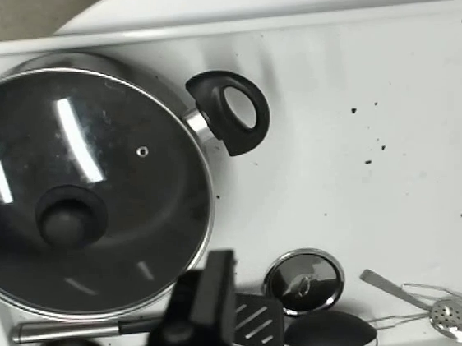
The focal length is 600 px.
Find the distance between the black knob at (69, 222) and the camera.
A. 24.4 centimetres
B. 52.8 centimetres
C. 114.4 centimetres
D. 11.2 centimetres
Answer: B.
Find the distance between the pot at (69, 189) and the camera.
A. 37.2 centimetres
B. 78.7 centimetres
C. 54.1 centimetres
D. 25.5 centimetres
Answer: C.
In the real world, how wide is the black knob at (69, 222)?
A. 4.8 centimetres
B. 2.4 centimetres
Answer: A.
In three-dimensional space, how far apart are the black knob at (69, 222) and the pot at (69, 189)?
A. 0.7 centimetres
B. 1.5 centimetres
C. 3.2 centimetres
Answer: C.
